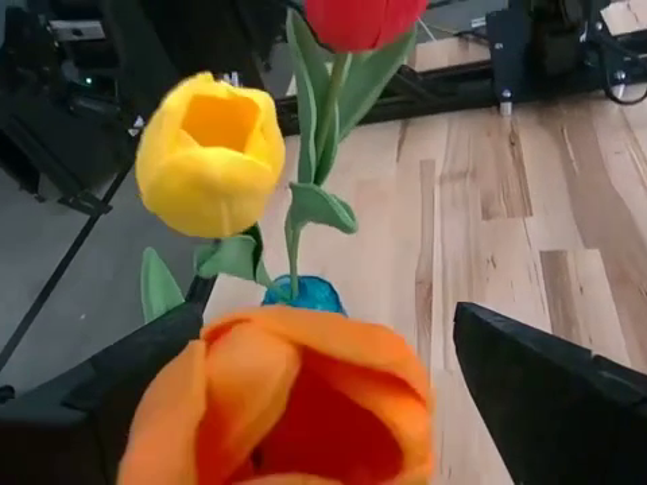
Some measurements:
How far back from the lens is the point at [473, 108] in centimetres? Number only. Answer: 54.4
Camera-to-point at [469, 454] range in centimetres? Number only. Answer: 30.3
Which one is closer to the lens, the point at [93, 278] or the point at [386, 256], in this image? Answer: point at [386, 256]
